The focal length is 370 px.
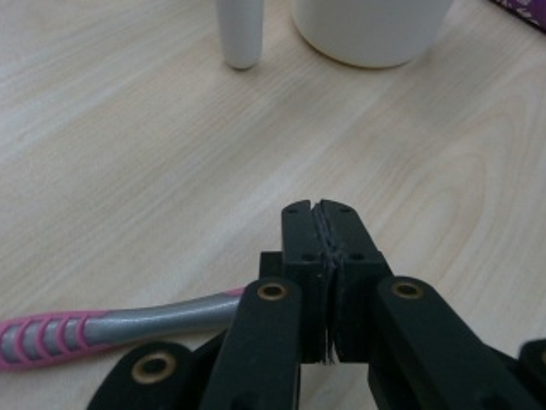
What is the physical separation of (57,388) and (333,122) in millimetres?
127

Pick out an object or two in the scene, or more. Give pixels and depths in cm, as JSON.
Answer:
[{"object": "mug", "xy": [369, 29], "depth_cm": 14.8}]

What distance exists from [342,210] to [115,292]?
72 millimetres

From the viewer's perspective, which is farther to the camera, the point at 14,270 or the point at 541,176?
the point at 541,176

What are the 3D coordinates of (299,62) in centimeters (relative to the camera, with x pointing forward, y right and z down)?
(16.6, 1.2, -6.5)

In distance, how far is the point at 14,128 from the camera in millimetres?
140

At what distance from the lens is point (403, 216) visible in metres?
0.13

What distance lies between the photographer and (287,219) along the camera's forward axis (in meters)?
0.09

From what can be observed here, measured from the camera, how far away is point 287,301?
0.218 feet

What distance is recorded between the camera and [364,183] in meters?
0.14

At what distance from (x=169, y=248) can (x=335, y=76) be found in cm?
10.4

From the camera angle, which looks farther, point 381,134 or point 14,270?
point 381,134

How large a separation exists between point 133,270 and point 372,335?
7.6 centimetres

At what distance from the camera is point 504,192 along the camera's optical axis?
5.46 inches

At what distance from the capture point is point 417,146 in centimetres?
14.7

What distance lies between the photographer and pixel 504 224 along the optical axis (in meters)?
0.13

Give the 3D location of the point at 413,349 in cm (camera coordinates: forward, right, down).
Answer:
(5.4, 2.1, 2.1)

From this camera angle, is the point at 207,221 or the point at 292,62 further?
the point at 292,62
